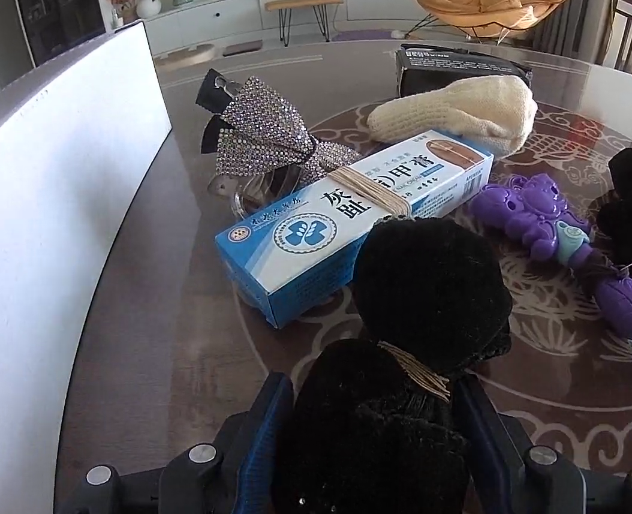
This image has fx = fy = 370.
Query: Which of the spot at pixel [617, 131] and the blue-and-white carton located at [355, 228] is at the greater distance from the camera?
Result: spot at pixel [617, 131]
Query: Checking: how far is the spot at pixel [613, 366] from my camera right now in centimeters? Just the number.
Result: 10.1
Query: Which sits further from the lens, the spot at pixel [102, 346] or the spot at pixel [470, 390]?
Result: spot at pixel [102, 346]
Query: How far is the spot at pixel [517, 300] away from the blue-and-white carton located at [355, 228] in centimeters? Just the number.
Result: 7.0
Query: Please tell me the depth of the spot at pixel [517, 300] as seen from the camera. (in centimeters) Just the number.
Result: 12.8
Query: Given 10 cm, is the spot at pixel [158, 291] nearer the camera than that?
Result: no
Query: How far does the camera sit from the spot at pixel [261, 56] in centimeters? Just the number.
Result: 39.1
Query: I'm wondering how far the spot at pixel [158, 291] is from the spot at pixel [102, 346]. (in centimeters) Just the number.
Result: 3.6
